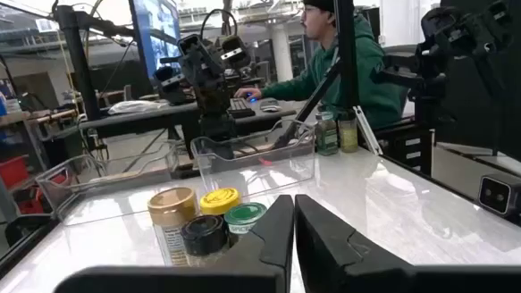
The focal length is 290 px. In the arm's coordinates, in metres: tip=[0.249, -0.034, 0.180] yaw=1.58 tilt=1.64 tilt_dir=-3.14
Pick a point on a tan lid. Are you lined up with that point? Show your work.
Tan lid: at (172, 206)
Going straight down, the gripper lands: below the image
Error right in the image: about -0.134 m
Error up in the image: about 0.204 m
Image right, in the arm's axes = (cos(yaw), sin(yaw)) = (cos(1.58), sin(1.58)) = (-0.009, 1.000)
Image up, in the arm's axes = (-sin(yaw), cos(yaw)) = (-1.000, -0.009)
Move = error right * image right + error up * image up = -0.134 * (-0.009, 1.000) + 0.204 * (-1.000, -0.009) = (-0.203, -0.136) m
Target = tip + move = (0.249, -0.034) + (-0.203, -0.136) = (0.046, -0.170) m
Distance to move = sqrt((-0.203)^2 + (-0.136)^2) = 0.244 m
Lined up (within 0.02 m)? 0.244 >= 0.02, so no
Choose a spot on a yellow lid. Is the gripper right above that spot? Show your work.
Yellow lid: at (217, 200)
Going straight down, the gripper lands: below the image
Error right in the image: about -0.083 m
Error up in the image: about 0.211 m
Image right, in the arm's axes = (cos(yaw), sin(yaw)) = (cos(1.58), sin(1.58)) = (-0.009, 1.000)
Image up, in the arm's axes = (-sin(yaw), cos(yaw)) = (-1.000, -0.009)
Move = error right * image right + error up * image up = -0.083 * (-0.009, 1.000) + 0.211 * (-1.000, -0.009) = (-0.210, -0.085) m
Target = tip + move = (0.249, -0.034) + (-0.210, -0.085) = (0.039, -0.119) m
Distance to move = sqrt((-0.210)^2 + (-0.085)^2) = 0.227 m
Lined up (within 0.02 m)? 0.227 >= 0.02, so no
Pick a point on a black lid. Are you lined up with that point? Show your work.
Black lid: at (202, 232)
Going straight down, the gripper lands: below the image
Error right in the image: about -0.089 m
Error up in the image: about 0.149 m
Image right, in the arm's axes = (cos(yaw), sin(yaw)) = (cos(1.58), sin(1.58)) = (-0.009, 1.000)
Image up, in the arm's axes = (-sin(yaw), cos(yaw)) = (-1.000, -0.009)
Move = error right * image right + error up * image up = -0.089 * (-0.009, 1.000) + 0.149 * (-1.000, -0.009) = (-0.148, -0.090) m
Target = tip + move = (0.249, -0.034) + (-0.148, -0.090) = (0.101, -0.124) m
Distance to move = sqrt((-0.148)^2 + (-0.090)^2) = 0.173 m
Lined up (within 0.02 m)? 0.173 >= 0.02, so no
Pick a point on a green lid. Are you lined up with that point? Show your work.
Green lid: at (245, 214)
Going straight down, the gripper lands: below the image
Error right in the image: about -0.047 m
Error up in the image: about 0.167 m
Image right, in the arm's axes = (cos(yaw), sin(yaw)) = (cos(1.58), sin(1.58)) = (-0.009, 1.000)
Image up, in the arm's axes = (-sin(yaw), cos(yaw)) = (-1.000, -0.009)
Move = error right * image right + error up * image up = -0.047 * (-0.009, 1.000) + 0.167 * (-1.000, -0.009) = (-0.167, -0.049) m
Target = tip + move = (0.249, -0.034) + (-0.167, -0.049) = (0.082, -0.083) m
Distance to move = sqrt((-0.167)^2 + (-0.049)^2) = 0.174 m
Lined up (within 0.02 m)? 0.174 >= 0.02, so no
